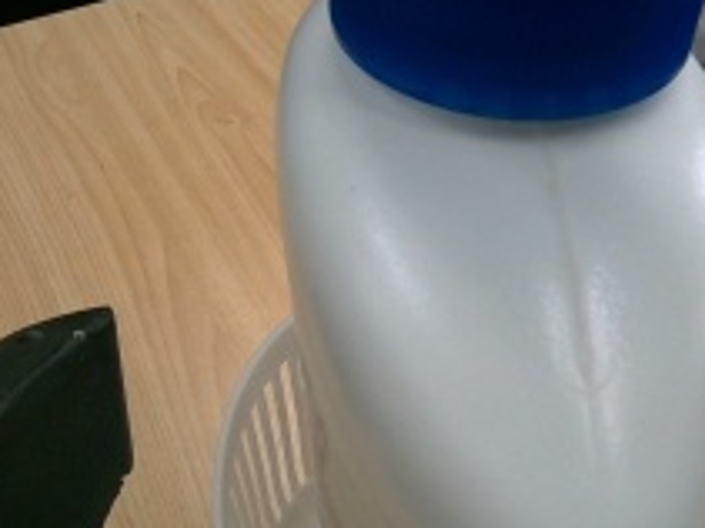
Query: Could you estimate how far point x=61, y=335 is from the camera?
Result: 80 millimetres.
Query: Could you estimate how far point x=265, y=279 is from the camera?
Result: 332 millimetres.
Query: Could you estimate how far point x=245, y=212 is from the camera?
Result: 363 millimetres.
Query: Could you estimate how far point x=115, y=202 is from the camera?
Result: 371 millimetres.
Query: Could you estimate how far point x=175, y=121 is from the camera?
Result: 413 millimetres.
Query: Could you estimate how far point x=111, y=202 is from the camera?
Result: 371 millimetres.
